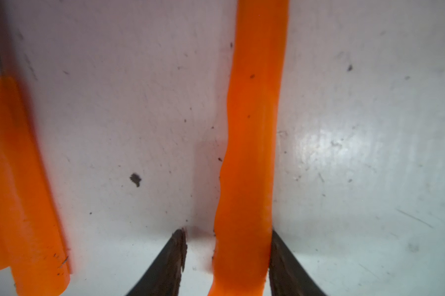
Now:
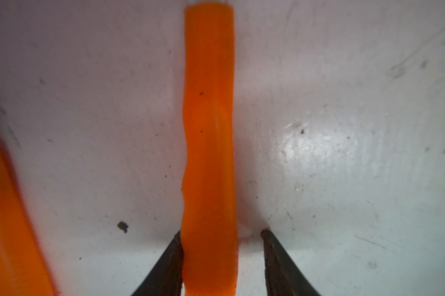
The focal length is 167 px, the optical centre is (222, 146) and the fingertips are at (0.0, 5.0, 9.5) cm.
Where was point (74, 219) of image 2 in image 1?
[87, 168]
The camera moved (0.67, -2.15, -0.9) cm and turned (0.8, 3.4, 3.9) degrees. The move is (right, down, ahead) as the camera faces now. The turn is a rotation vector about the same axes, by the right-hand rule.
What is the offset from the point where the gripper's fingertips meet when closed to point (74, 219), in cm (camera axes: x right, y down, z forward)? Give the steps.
Match in image 1: (87, 168)
Lens distortion: small
Without the rotation = (87, 168) rotated by (-0.8, -3.4, -3.9) degrees = (71, 182)
Disparity in y = 182 - 219 = -37 px
Pixels from centre = 182 - 146 = 36 px
Depth = (focal length * move down - pixels from centre * move ahead) / disparity = (167 * (-2.15) - 36 * (-0.9)) / (-37) = (-359.05 - (-32.4)) / (-37) = -326.65 / (-37) = 8.8 cm
Right of the camera ~ -7.8 cm
Down from the camera ~ 3.7 cm
From the fingertips = (right, down, depth) - fingertips = (-7.8, 3.7, 8.8) - (0.0, 5.0, 9.5) = (-7.8, -1.3, -0.7) cm
Between the fingers? no
